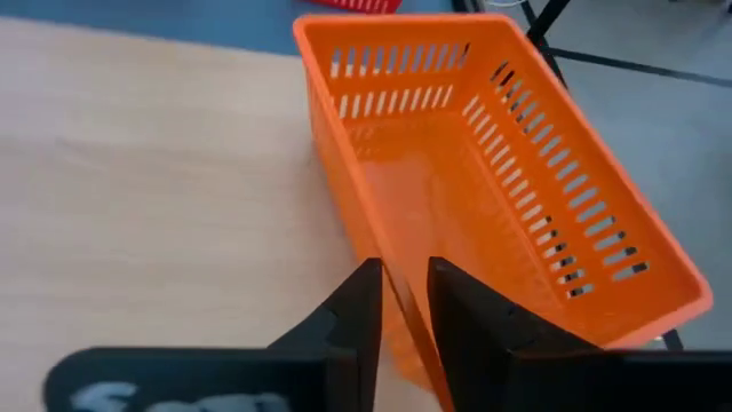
Prompt: I'd like the distance from the camera to the spot at (x=626, y=20). Roughly is fine.
Response: Around 2.3m.

Prompt: Estimate depth: the spot at (x=703, y=315). Roughly is fine.
Response: Around 1.3m.

Prompt: What's the distance from my viewpoint to the spot at (x=695, y=102)? Roughly is fine.
Response: Around 2.0m.

Prompt: Is the distance from the camera to the spot at (x=667, y=50) smaller than the distance from the camera to the spot at (x=530, y=163)?
Response: No.

